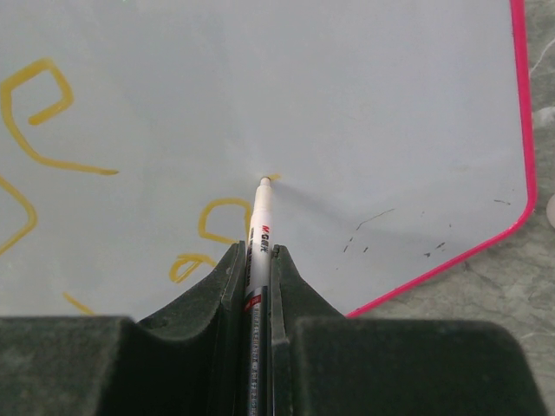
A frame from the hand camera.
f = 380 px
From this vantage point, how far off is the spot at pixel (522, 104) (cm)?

Looks like 19.2 centimeters.

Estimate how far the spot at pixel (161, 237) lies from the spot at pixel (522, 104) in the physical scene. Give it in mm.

Estimated: 196 millimeters.

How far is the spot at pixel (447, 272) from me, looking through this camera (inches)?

Roughly 10.7 inches from the viewpoint.

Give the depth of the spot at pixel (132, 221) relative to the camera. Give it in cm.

Its depth is about 17.9 centimeters.

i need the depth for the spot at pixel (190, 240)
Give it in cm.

Its depth is about 19.5 centimeters.

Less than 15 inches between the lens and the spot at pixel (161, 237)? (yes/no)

Yes

